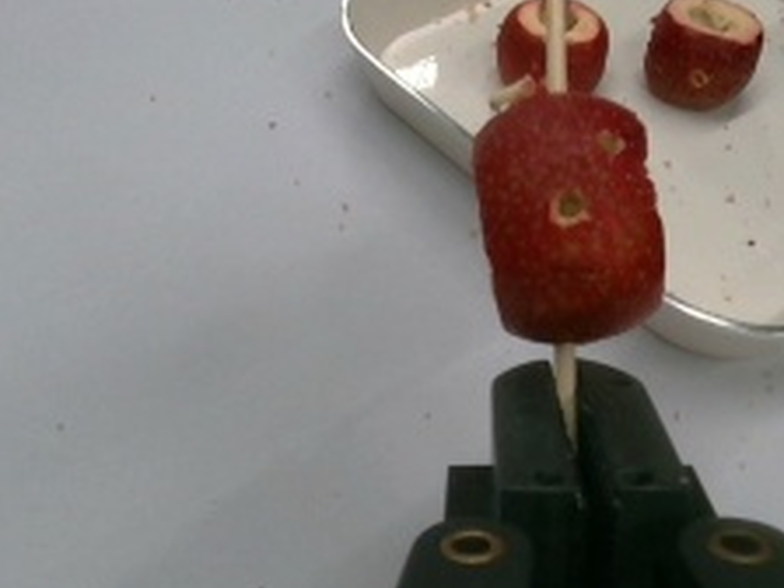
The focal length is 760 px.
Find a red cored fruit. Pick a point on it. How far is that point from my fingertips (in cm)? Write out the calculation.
Where the fingertips would meet: at (548, 432), depth ≈ 11.4 cm
Red cored fruit: at (568, 197), depth ≈ 8.2 cm
Ahead = object depth - fingertip depth = 8.2 - 11.4 = -3.2 cm
Right of the fingertips ≈ 0.0 cm
Down from the fingertips ≈ -2.7 cm
Total distance = √(ahead² + right² + down²) = √((-3.2)² + 0.0² + (-2.7)²) = 4.2 cm
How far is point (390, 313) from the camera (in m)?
0.16
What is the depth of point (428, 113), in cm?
17.6
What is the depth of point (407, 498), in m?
0.14
